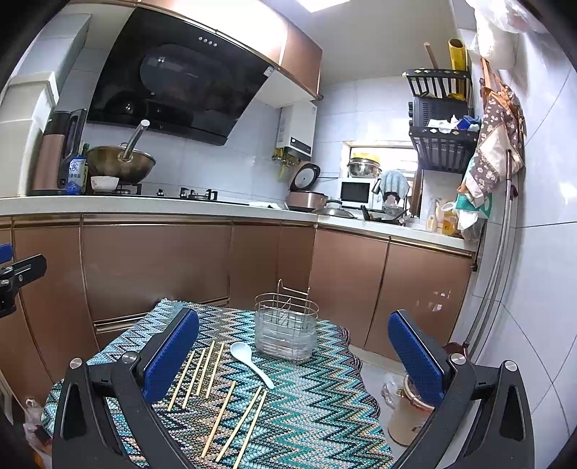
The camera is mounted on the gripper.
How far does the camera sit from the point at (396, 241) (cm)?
102.6 centimeters.
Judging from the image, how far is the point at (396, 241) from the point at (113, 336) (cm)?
124.8 centimeters.
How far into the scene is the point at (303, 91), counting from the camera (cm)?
124.4 centimeters.
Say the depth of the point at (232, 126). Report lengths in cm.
118.0 centimeters.
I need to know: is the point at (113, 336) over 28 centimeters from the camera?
Yes.
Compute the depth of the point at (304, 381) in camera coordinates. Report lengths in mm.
400 millimeters.
